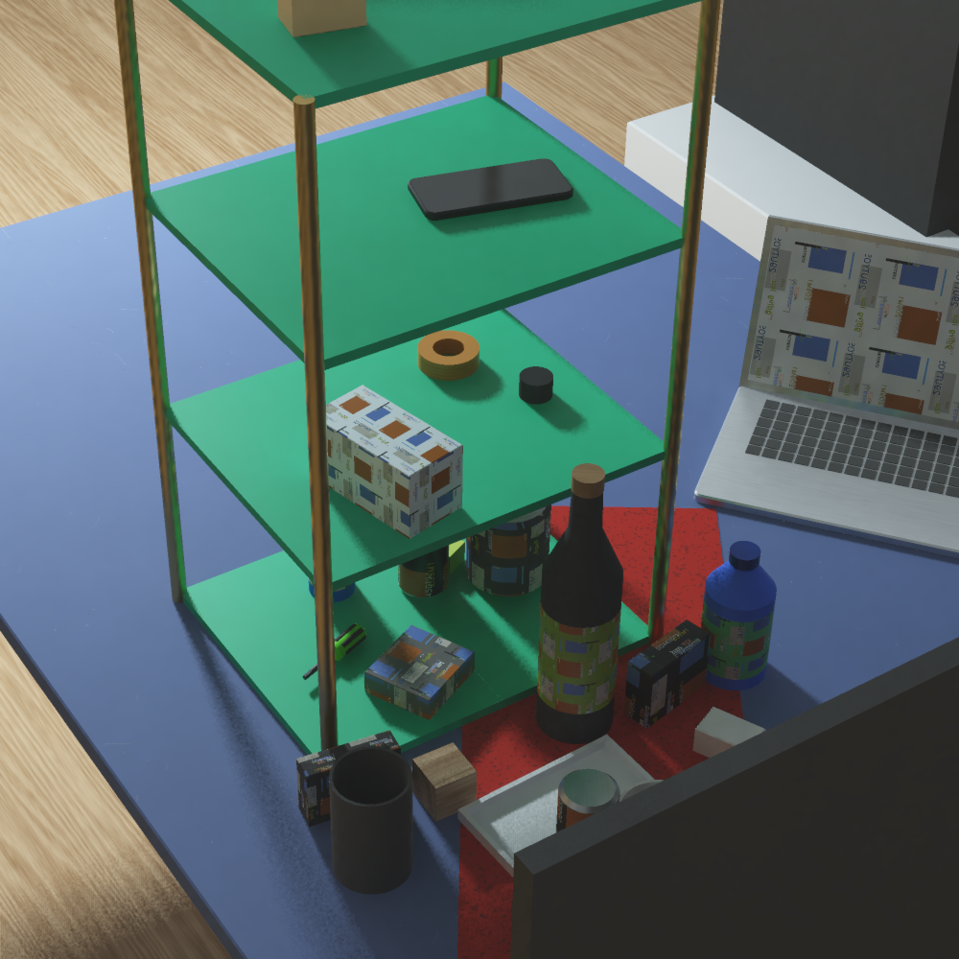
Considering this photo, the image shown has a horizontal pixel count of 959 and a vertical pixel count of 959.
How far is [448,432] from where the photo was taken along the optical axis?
202.5 cm

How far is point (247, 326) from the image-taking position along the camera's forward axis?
2.612 metres

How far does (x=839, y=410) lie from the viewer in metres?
2.467

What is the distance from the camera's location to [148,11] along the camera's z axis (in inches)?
197.21

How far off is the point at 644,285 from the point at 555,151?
0.733m

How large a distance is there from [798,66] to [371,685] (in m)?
2.058

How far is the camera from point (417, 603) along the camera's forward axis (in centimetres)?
218.4

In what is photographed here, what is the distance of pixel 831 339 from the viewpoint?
245.6 cm

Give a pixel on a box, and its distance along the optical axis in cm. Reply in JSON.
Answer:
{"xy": [392, 462], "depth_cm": 186.5}

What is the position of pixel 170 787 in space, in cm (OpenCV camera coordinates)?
(-29.2, 29.1, 198.5)

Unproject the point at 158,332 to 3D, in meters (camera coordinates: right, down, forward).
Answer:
(-0.303, -0.139, 1.991)

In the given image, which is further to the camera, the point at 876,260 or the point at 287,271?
the point at 876,260

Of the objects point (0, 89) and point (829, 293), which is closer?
point (829, 293)

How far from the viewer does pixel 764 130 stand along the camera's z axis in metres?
3.909

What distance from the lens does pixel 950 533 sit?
2.288 meters

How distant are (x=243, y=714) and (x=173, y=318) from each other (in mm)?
721

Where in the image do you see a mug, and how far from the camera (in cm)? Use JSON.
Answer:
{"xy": [375, 829], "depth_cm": 183.4}

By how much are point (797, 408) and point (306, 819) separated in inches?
33.26
